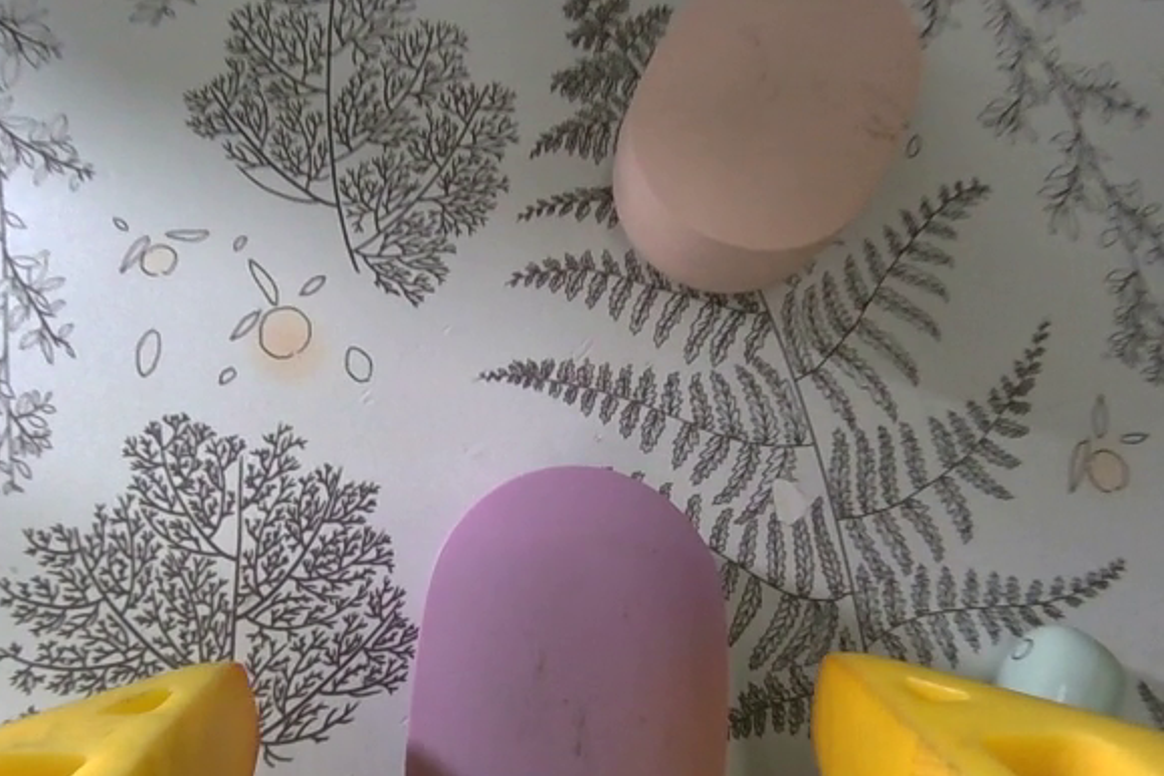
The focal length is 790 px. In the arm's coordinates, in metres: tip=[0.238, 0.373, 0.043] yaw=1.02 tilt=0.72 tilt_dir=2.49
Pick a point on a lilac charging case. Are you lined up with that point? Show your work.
Lilac charging case: pixel (571, 680)
Spot straight below the gripper: (532, 693)
Gap right in the picture ≈ 0.005 m
Gap up in the picture ≈ 0.002 m
Picture right, in the arm's axes = (cos(yaw), sin(yaw)) = (cos(1.02), sin(1.02)) = (0.523, 0.852)
Picture up, in the arm's axes = (-sin(yaw), cos(yaw)) = (-0.852, 0.523)
Move = gap right × picture right + gap up × picture up = 0.005 × (0.523, 0.852) + 0.002 × (-0.852, 0.523) = (0.001, 0.005) m
New position = tip + move = (0.238, 0.373) + (0.001, 0.005) = (0.239, 0.378) m
Distance to move = √(0.001² + 0.005²) = 0.005 m
Lined up (within 0.02 m)? 0.005 < 0.02, so yes
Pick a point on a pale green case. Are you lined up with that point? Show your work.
Pale green case: pixel (1064, 670)
Spot straight below the gripper: (532, 693)
Gap right in the picture ≈ 0.079 m
Gap up in the picture ≈ 0.001 m
Picture right, in the arm's axes = (cos(yaw), sin(yaw)) = (cos(1.02), sin(1.02)) = (0.523, 0.852)
Picture up, in the arm's axes = (-sin(yaw), cos(yaw)) = (-0.852, 0.523)
Move = gap right × picture right + gap up × picture up = 0.079 × (0.523, 0.852) + 0.001 × (-0.852, 0.523) = (0.040, 0.068) m
New position = tip + move = (0.238, 0.373) + (0.040, 0.068) = (0.278, 0.441) m
Distance to move = √(0.040² + 0.068²) = 0.079 m
Lined up (within 0.02 m)? 0.079 ≥ 0.02, so no
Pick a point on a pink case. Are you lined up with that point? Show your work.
Pink case: pixel (768, 113)
Spot straight below the gripper: (532, 693)
Gap right in the picture ≈ 0.037 m
Gap up in the picture ≈ 0.083 m
Picture right, in the arm's axes = (cos(yaw), sin(yaw)) = (cos(1.02), sin(1.02)) = (0.523, 0.852)
Picture up, in the arm's axes = (-sin(yaw), cos(yaw)) = (-0.852, 0.523)
Move = gap right × picture right + gap up × picture up = 0.037 × (0.523, 0.852) + 0.083 × (-0.852, 0.523) = (-0.051, 0.075) m
New position = tip + move = (0.238, 0.373) + (-0.051, 0.075) = (0.187, 0.448) m
Distance to move = √((-0.051)² + 0.075²) = 0.091 m
Lined up (within 0.02 m)? 0.091 ≥ 0.02, so no
